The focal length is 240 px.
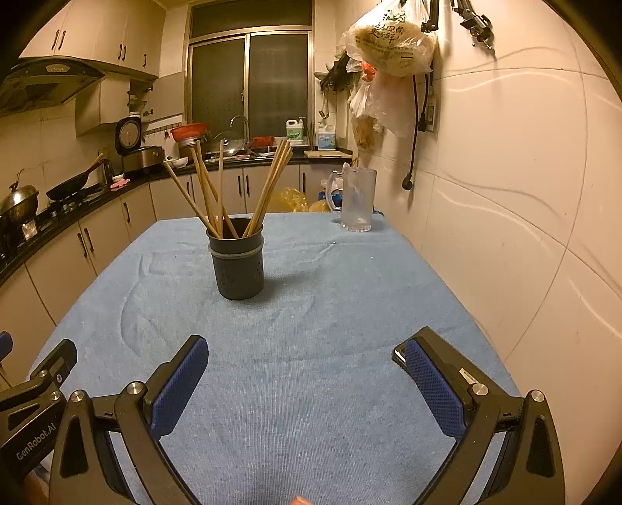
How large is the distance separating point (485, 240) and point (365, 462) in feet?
1.562

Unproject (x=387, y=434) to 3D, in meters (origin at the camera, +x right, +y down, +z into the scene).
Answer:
(0.073, 0.153, 0.171)

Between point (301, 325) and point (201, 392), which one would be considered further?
point (301, 325)

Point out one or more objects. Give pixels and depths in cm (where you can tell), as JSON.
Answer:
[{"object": "chopsticks", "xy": [210, 190], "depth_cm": 30.8}, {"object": "clear glass mug", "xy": [357, 200]}, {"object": "tiled wall", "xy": [505, 194], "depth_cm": 32.7}]

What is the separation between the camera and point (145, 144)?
159.0 cm

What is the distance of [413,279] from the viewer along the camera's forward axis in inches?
15.44

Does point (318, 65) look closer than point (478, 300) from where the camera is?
No

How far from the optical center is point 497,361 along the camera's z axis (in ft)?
0.735

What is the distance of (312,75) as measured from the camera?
4.995 feet

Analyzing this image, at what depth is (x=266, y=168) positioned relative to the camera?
140.6 cm

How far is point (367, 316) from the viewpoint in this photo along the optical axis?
0.315 metres

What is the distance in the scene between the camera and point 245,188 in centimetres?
146.4

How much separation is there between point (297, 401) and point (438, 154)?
0.665 meters

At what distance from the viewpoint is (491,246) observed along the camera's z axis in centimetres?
38.5

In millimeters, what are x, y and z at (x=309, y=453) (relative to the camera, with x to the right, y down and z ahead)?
(2, 159, 159)

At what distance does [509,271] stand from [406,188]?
456mm

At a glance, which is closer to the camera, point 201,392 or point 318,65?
point 201,392

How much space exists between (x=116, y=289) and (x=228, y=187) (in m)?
1.254
